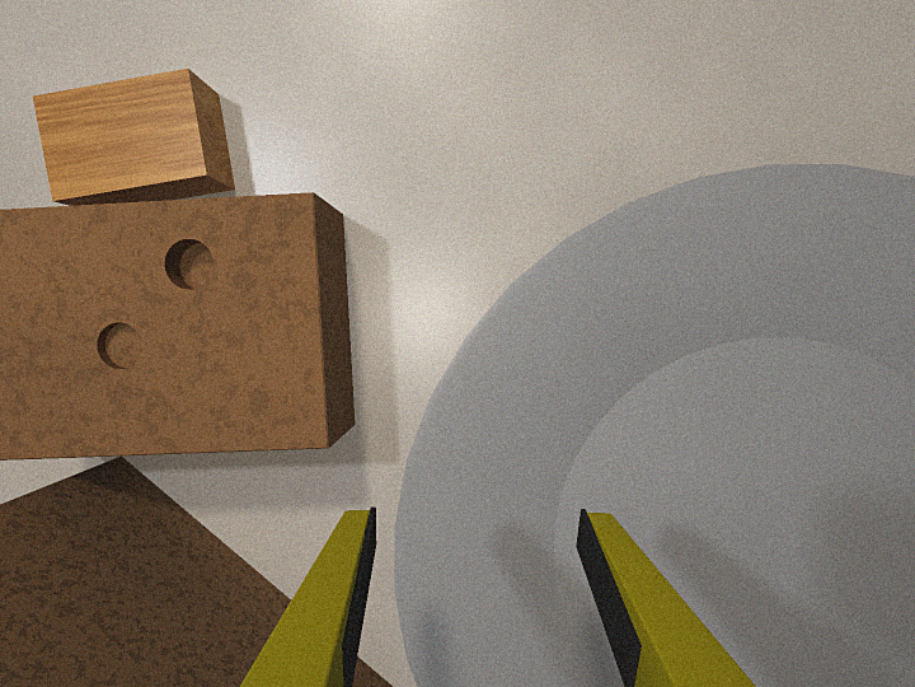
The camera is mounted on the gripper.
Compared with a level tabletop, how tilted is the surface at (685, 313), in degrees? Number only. 17
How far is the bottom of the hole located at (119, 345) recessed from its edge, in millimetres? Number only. 4
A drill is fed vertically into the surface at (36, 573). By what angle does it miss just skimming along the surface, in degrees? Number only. 0
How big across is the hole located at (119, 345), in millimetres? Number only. 14
